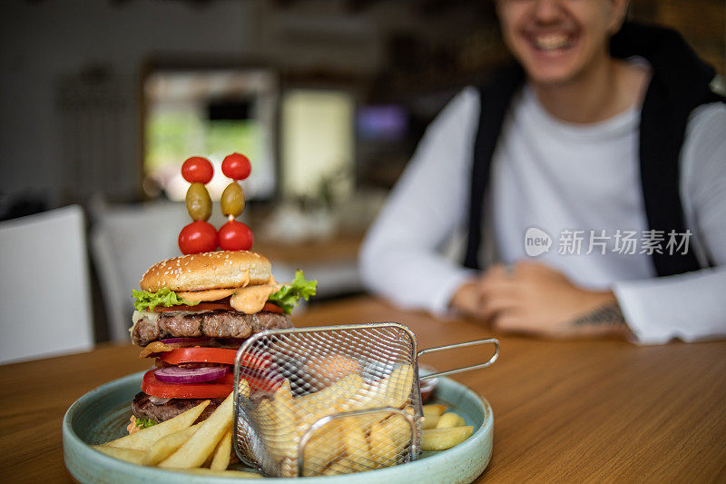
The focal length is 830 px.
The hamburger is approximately 12cm in width.
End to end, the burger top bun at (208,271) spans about 9cm.
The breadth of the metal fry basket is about 9cm.
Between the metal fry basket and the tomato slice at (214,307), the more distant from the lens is the tomato slice.
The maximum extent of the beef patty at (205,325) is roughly 11cm.
